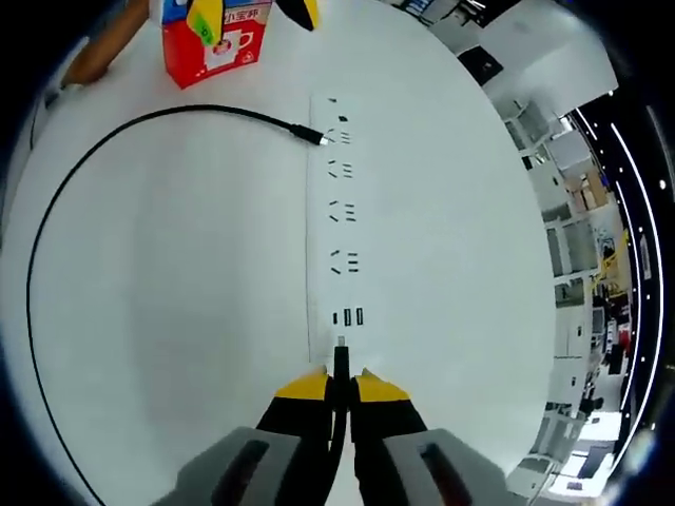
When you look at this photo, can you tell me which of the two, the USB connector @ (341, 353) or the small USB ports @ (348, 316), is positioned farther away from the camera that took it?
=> The small USB ports is more distant.
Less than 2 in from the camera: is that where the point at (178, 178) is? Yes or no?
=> no
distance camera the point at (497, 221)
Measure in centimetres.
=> Roughly 27.5 cm.
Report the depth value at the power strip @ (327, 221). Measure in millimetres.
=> Approximately 171 mm.
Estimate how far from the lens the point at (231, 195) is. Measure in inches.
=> The depth is 5.8 in.
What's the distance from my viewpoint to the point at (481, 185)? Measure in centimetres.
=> 27.6 cm from the camera.
